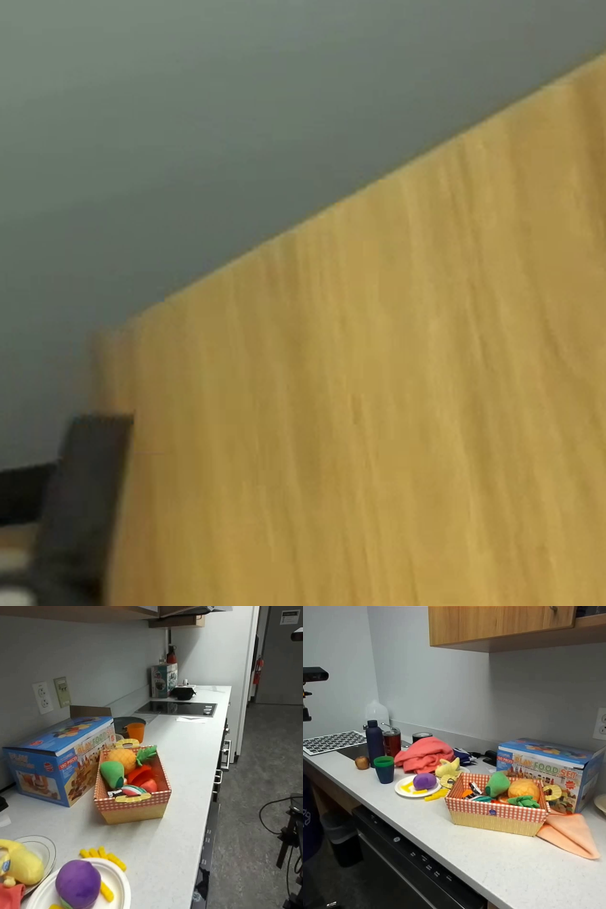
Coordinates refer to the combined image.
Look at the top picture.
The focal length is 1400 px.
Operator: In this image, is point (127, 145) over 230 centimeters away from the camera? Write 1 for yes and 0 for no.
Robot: 0
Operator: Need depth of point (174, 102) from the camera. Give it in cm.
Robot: Point (174, 102) sits about 99.0 centimeters away.
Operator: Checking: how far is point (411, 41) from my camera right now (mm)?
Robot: Its depth is about 898 millimeters.
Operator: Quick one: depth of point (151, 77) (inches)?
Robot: Roughly 39.5 inches from the viewpoint.
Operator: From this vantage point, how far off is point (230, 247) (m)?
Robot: It's about 0.967 meters away.
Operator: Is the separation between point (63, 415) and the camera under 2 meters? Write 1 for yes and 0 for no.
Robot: 1
